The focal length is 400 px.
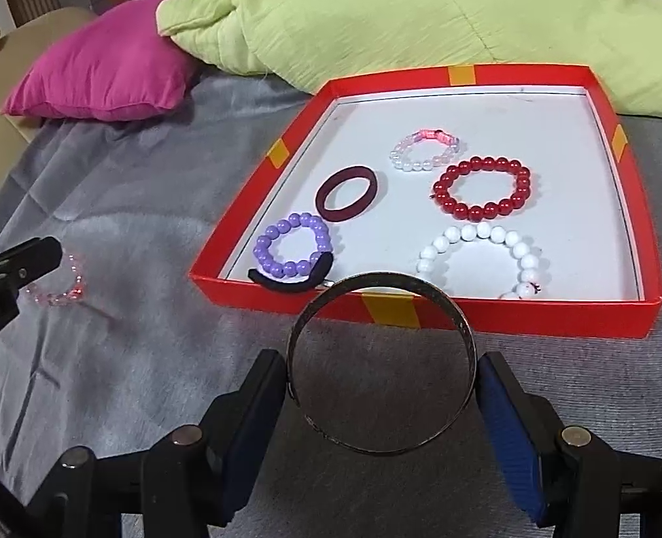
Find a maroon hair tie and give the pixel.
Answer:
(347, 193)

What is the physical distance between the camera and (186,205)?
356 millimetres

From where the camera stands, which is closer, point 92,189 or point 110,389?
point 110,389

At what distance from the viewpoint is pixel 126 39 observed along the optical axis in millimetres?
509

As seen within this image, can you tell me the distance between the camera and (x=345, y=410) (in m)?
0.179

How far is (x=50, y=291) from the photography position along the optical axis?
0.745 feet

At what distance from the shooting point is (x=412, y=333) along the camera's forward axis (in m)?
0.196

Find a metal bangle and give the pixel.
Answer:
(389, 448)

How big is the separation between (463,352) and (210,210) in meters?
0.246

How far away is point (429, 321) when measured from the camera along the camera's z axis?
190 millimetres

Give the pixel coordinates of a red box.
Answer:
(435, 311)

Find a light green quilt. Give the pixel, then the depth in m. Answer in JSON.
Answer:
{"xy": [435, 14], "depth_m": 0.322}

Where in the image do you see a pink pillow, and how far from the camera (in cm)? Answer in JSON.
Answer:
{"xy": [108, 66], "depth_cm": 50.5}

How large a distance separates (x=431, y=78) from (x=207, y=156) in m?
0.253

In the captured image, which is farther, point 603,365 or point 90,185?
point 90,185

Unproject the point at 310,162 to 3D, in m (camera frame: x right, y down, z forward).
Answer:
(-0.019, -0.091, 0.337)

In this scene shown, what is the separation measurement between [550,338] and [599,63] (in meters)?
0.277

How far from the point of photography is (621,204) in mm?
197

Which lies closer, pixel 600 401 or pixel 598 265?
pixel 600 401

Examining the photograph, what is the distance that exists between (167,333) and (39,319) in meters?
0.187

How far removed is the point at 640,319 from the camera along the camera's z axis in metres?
0.138

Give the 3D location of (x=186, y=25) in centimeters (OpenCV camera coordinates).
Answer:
(-20.7, -32.6, 45.2)
